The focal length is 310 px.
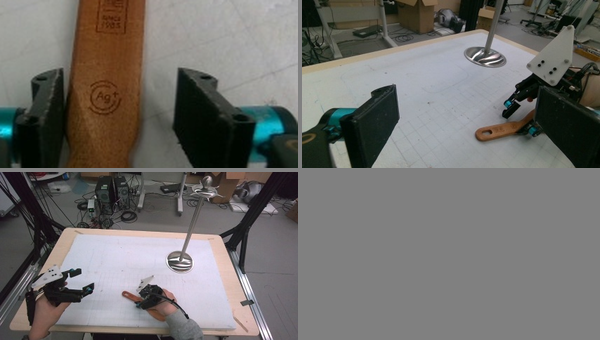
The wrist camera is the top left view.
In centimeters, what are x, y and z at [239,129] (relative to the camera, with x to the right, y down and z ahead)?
(1.9, 1.0, 7.0)

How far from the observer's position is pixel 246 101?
0.119 m

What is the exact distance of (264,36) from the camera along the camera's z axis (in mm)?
129

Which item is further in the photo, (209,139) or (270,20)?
(270,20)

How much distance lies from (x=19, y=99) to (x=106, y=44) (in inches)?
1.48

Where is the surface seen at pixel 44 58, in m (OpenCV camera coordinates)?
(-0.039, -0.010, 0.111)

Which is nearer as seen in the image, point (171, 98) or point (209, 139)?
point (209, 139)

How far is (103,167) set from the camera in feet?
0.274

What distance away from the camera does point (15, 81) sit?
107mm

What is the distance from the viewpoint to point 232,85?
4.73 inches

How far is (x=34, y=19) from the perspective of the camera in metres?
0.115

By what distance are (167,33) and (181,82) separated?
36mm

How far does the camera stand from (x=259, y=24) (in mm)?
130

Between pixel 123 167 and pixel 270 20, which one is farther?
pixel 270 20

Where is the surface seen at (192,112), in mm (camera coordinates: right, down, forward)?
(11, 8, 86)

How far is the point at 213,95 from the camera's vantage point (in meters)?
0.080

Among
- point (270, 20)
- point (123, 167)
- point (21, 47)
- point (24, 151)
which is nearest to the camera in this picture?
point (24, 151)

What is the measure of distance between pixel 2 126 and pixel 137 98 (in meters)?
0.045

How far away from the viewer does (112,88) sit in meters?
0.099

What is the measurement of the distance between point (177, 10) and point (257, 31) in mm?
32

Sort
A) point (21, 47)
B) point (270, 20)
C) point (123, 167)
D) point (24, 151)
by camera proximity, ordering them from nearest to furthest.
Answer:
point (24, 151) → point (123, 167) → point (21, 47) → point (270, 20)

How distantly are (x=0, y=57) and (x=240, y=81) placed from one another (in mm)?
90

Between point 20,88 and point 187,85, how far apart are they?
6.0 cm
